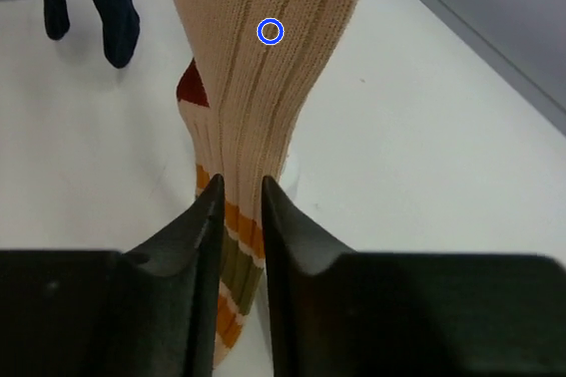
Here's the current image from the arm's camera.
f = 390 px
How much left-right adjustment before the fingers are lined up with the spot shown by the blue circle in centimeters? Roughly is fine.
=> right: 1
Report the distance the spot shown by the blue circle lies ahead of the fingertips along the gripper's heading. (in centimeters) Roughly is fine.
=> 1
